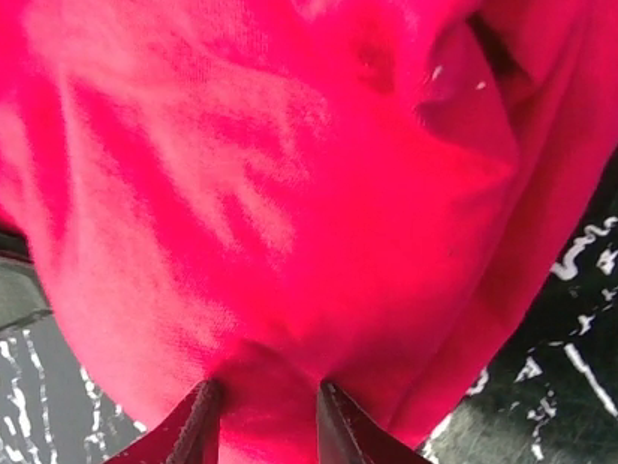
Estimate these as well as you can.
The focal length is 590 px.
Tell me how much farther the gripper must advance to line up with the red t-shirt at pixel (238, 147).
Looks like 2.4 centimetres.
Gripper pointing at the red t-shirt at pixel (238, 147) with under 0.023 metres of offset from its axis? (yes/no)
No.
